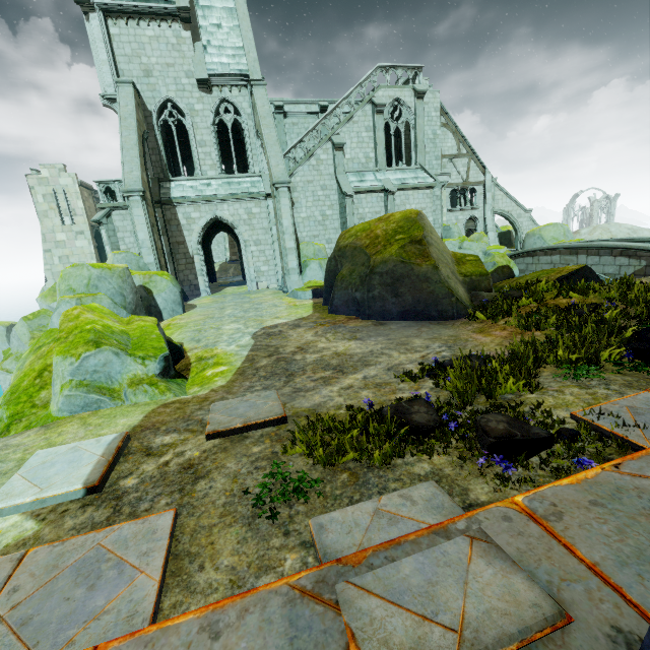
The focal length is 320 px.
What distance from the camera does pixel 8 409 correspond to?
21.2 feet

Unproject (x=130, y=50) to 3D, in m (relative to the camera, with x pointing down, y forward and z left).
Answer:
(-15.07, 17.83, 10.67)

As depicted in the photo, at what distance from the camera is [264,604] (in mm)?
1878

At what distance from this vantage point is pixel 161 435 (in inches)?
169

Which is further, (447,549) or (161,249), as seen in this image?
(161,249)

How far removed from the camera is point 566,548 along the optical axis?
2.01 metres

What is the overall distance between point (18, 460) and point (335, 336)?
6330 millimetres

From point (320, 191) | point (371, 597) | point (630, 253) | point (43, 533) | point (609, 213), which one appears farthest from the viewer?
point (609, 213)

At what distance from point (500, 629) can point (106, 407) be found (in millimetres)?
6390

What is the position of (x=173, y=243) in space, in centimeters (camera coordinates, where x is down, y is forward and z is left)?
(-495, 1969, 920)

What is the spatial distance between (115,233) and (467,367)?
21.9m

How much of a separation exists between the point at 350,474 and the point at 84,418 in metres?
4.42

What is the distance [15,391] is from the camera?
6930mm

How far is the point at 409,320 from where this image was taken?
9.46 m

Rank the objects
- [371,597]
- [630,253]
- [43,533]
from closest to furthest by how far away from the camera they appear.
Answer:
[371,597]
[43,533]
[630,253]

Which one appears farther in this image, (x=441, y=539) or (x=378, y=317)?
(x=378, y=317)

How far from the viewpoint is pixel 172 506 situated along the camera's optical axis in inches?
118

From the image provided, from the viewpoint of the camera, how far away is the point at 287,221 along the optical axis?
56.3 feet

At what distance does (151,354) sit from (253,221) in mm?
15896

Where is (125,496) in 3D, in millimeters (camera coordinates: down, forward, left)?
(1685, 3199, 1965)

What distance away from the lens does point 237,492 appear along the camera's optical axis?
309 centimetres

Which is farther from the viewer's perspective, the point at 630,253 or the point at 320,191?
the point at 320,191

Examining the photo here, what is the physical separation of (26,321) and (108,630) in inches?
1113
